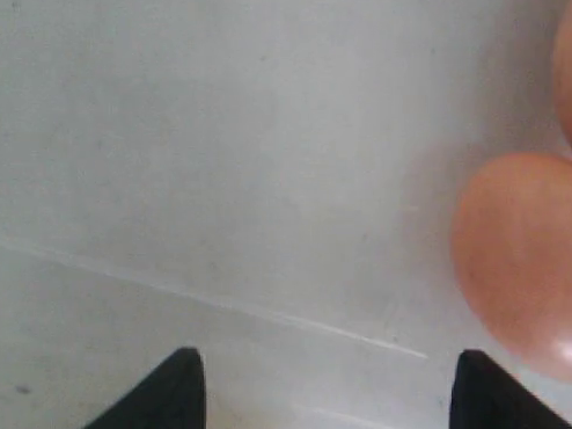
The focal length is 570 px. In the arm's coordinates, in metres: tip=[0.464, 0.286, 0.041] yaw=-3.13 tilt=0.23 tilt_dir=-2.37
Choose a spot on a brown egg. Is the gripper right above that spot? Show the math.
Brown egg: at (558, 264)
Where the gripper would land: (308, 330)
Error right in the picture ≈ 0.042 m
Error up in the picture ≈ 0.029 m
Picture right, in the arm's axes = (cos(yaw), sin(yaw)) = (cos(-3.13), sin(-3.13)) = (-1.000, -0.012)
Picture up, in the arm's axes = (-sin(yaw), cos(yaw)) = (0.012, -1.000)
Move = error right × picture right + error up × picture up = 0.042 × (-1.000, -0.012) + 0.029 × (0.012, -1.000) = (-0.042, -0.030) m
Goal = tip + move = (0.464, 0.286) + (-0.042, -0.030) = (0.422, 0.256) m
Distance to move = √((-0.042)² + (-0.030)²) = 0.052 m
Lined up (within 0.02 m)? 0.052 ≥ 0.02, so no
